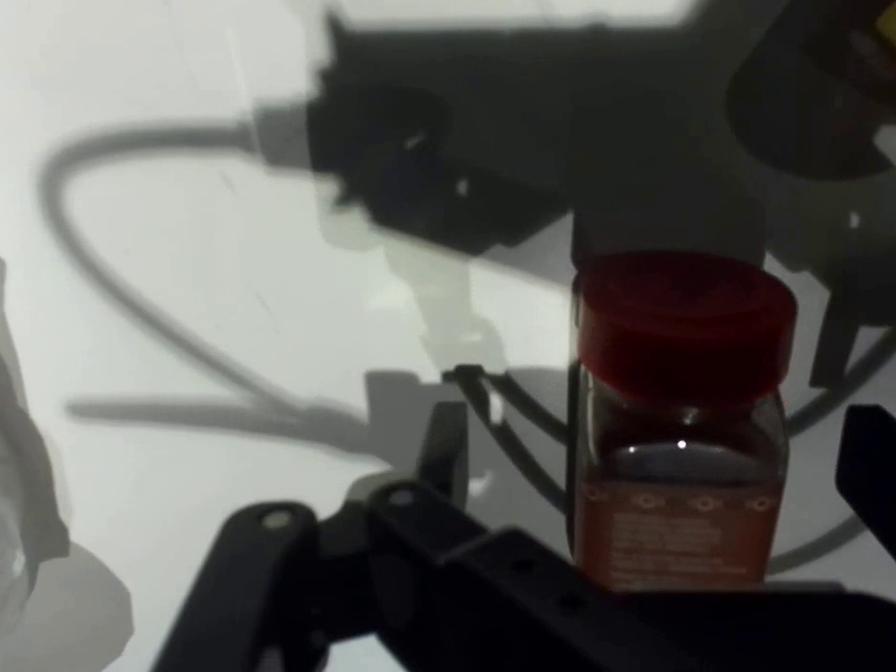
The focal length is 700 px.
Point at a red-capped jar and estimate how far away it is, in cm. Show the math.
Pixel: (684, 314)
Endpoints: (577, 420), (784, 423)
Size in the image = sqrt((784 - 577)**2 + (423 - 420)**2) = 207 px
True size ~ 4.2 cm
Distance from the camera = focal length * true size / size in the image = 700 * 4.2 / 207 = 14.2 cm
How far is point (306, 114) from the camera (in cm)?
16.0
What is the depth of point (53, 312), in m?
0.19
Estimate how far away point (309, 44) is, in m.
0.15
